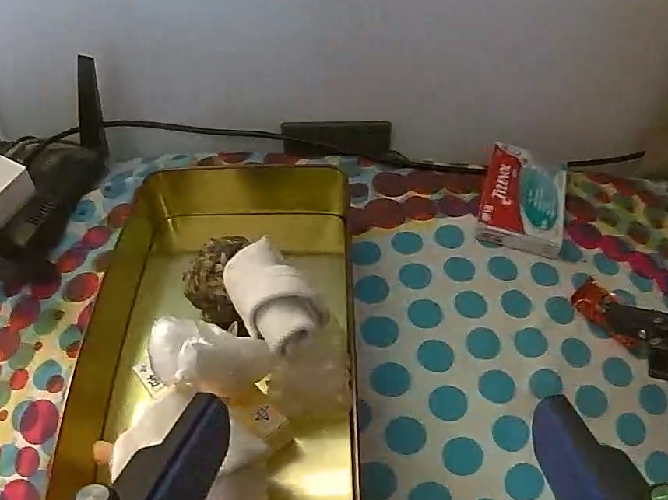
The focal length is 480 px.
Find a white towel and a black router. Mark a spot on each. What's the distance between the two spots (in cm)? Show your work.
White towel: at (276, 303), depth ≈ 22.9 cm
Black router: at (65, 169), depth ≈ 35.3 cm
Offset across the image ≈ 25.2 cm
Depth offset = 35.3 - 22.9 = 12.4 cm
Straight-line distance = √(offset across the image² + depth offset²) = √(25.2² + 12.4²) = 28.1 cm
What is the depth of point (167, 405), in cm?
18.0
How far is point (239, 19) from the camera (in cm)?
34.2
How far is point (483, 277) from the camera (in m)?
0.347
